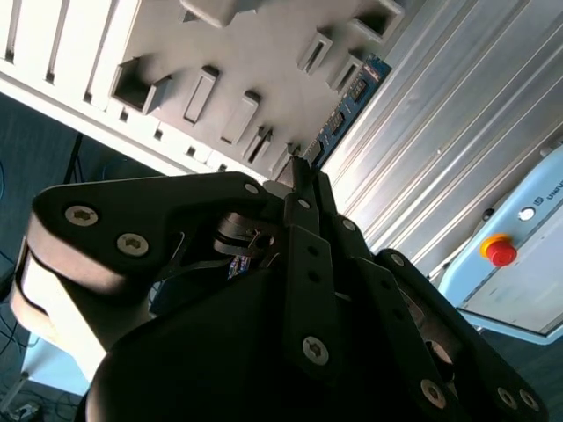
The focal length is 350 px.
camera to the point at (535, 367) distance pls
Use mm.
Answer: About 2019 millimetres from the camera.
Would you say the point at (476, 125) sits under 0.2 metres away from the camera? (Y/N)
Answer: N
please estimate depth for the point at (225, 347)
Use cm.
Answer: Around 6.6 centimetres.
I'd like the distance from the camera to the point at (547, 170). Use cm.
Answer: Roughly 34.7 centimetres from the viewpoint.
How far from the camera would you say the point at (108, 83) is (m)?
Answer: 0.358 metres, roughly.
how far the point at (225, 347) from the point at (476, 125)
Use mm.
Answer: Straight line: 387 millimetres.
